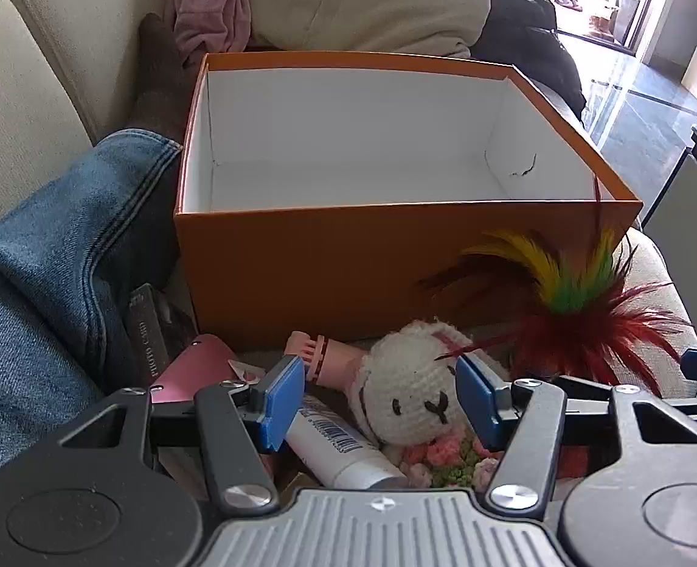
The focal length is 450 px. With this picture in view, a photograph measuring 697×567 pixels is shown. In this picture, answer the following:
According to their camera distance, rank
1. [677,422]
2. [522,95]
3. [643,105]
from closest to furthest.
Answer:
[677,422]
[522,95]
[643,105]

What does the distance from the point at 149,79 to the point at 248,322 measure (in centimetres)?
35.8

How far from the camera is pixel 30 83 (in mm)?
307

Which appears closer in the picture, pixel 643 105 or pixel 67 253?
pixel 67 253

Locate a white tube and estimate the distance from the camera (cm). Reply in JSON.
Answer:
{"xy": [343, 446], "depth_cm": 20.7}

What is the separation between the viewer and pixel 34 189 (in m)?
0.313

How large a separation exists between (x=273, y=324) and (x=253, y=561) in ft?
0.720

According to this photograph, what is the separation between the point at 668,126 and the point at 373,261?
211.0 centimetres

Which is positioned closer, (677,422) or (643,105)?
(677,422)

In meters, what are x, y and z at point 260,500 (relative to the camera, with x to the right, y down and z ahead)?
(-0.014, 0.033, 0.063)

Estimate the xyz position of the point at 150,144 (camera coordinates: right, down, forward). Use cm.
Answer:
(-16.7, -11.3, 34.1)

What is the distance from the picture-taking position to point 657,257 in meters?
0.440

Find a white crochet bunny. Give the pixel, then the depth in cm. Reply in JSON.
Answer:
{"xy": [416, 397], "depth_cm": 21.0}

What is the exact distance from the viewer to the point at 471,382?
0.119 meters

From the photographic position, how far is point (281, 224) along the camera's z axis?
21.4 cm

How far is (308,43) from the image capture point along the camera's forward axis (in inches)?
21.71

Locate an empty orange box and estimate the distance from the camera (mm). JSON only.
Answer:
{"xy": [319, 264], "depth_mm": 236}

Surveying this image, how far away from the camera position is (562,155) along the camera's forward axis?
330 mm

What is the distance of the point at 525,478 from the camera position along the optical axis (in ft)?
0.212

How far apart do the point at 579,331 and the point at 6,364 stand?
295 mm
